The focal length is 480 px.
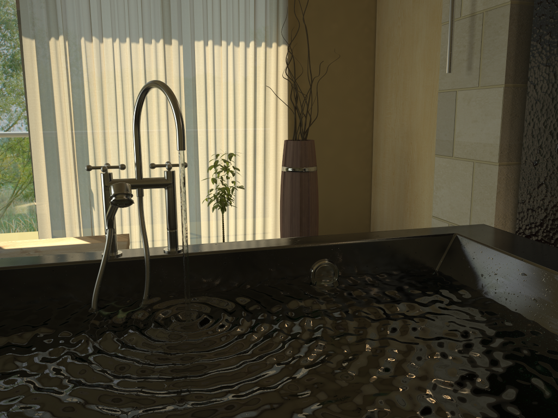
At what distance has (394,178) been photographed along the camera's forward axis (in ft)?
11.4

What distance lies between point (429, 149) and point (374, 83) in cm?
93

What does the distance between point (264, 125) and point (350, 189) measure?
2.85 ft

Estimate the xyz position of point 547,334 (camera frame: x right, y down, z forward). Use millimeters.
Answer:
(599, 298, 1077)

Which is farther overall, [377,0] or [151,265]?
[377,0]

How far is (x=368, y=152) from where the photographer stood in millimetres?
3811

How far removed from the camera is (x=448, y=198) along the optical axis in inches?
90.3

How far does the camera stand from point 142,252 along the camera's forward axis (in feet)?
4.39

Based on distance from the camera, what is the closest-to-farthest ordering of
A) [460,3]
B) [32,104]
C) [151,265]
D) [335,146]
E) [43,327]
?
1. [43,327]
2. [151,265]
3. [460,3]
4. [32,104]
5. [335,146]

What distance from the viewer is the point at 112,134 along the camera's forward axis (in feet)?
10.8

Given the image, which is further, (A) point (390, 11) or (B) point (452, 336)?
(A) point (390, 11)

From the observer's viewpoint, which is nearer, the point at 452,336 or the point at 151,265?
the point at 452,336

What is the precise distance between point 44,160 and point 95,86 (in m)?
0.60

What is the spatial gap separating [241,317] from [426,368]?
444mm

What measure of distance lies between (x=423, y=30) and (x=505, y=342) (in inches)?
96.5

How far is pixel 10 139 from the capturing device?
3313mm

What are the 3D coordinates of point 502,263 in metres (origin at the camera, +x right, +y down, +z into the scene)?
(0.61, 0.17, 1.31)

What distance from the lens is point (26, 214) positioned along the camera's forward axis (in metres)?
3.42

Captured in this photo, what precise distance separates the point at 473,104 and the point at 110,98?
7.55 ft

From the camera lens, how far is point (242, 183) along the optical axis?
357cm

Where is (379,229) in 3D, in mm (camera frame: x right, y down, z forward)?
(783, 221, 3765)

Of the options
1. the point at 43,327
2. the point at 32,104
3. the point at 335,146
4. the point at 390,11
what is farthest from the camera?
the point at 335,146

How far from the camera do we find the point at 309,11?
11.5ft
